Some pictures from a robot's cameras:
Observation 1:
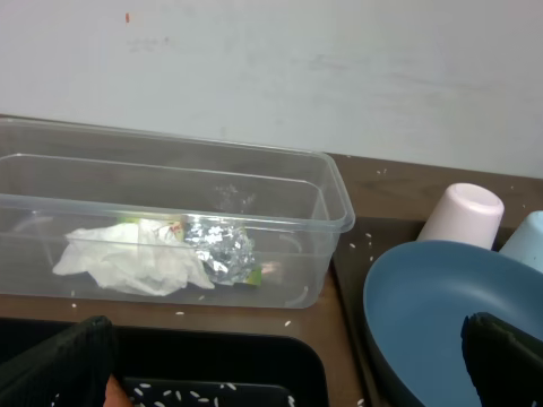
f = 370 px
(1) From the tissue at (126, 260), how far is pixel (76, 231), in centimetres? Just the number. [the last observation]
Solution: 4.0
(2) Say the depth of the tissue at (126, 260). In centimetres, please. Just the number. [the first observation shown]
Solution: 27.5
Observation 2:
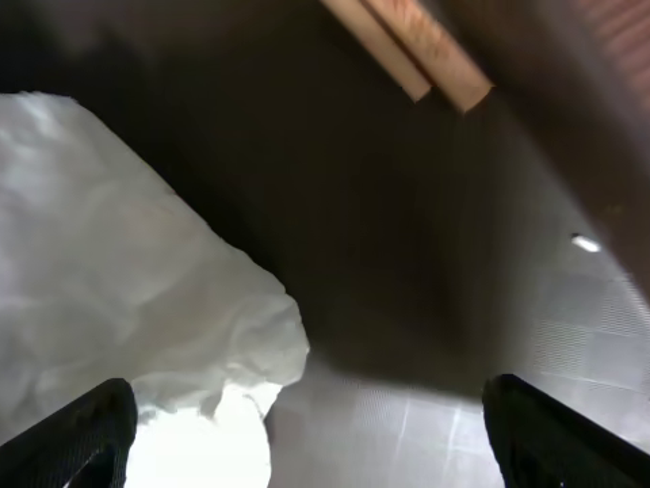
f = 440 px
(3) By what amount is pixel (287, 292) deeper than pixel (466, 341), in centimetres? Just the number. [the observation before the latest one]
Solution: 21.0
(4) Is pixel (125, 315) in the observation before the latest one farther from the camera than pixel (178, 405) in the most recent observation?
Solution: yes
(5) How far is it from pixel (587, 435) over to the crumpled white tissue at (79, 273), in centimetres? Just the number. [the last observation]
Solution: 9.2
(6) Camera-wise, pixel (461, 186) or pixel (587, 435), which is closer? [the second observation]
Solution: pixel (587, 435)
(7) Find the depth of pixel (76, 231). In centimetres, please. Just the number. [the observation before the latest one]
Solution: 25.6
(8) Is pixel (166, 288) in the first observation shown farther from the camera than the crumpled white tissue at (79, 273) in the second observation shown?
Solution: yes
